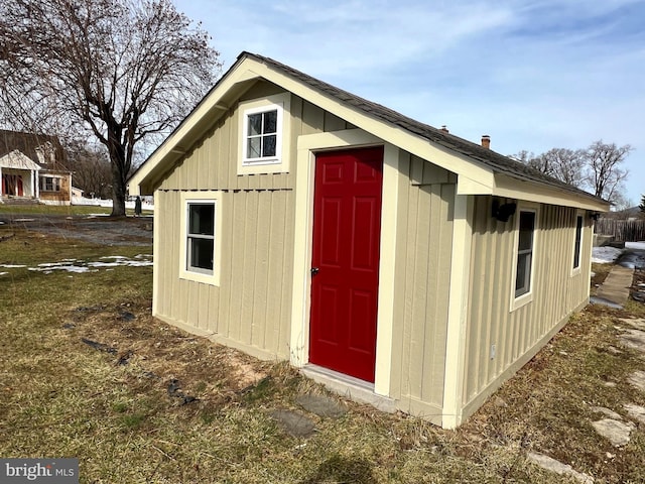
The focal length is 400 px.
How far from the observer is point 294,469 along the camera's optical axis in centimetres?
293

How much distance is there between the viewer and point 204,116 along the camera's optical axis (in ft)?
17.4

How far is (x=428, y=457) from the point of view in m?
3.07

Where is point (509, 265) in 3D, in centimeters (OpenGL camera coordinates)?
(198, -25, -425)

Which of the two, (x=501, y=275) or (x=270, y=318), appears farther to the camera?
(x=270, y=318)

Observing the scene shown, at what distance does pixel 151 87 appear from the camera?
21547 millimetres

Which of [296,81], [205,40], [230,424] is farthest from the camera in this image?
[205,40]

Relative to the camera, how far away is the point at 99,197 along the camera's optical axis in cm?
6072

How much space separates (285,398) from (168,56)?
66.8 ft

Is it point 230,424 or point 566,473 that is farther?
point 230,424

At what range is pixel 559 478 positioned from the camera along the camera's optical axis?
113 inches

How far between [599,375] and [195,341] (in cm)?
520

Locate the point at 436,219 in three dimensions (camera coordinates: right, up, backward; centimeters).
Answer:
(102, 20, -357)

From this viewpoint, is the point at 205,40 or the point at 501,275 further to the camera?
the point at 205,40

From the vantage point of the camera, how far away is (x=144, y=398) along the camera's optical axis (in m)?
4.02

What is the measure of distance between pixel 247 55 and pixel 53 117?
216cm

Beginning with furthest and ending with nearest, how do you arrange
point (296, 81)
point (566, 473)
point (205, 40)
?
point (205, 40) → point (296, 81) → point (566, 473)

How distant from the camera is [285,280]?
4.70m

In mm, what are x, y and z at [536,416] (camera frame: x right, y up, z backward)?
(2003, -1636, -3750)

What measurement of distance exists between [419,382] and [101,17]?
4.78 metres

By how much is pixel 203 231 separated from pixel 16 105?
260 centimetres

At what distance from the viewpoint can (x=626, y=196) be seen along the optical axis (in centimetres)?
5206

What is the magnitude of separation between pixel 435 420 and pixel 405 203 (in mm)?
1970
